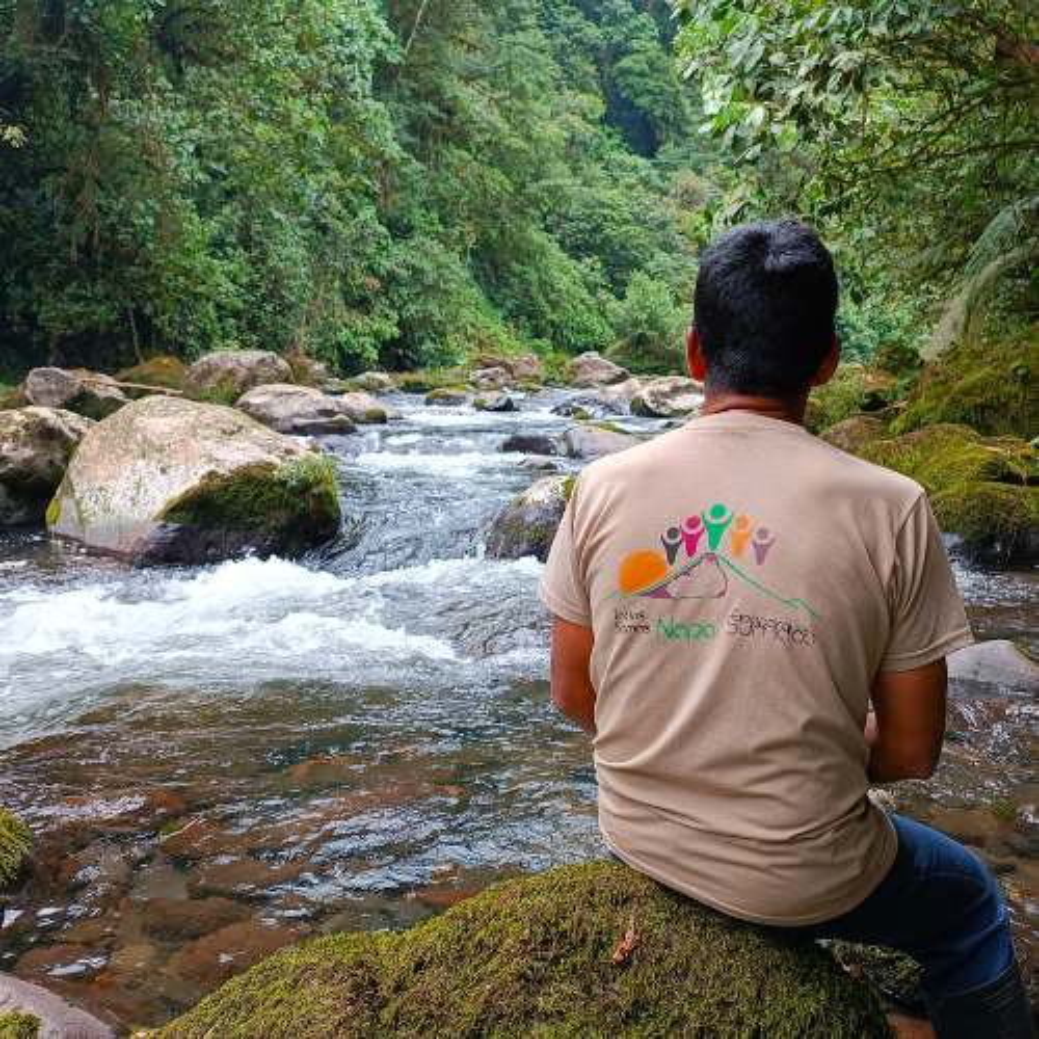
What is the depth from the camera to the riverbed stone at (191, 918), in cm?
283.6
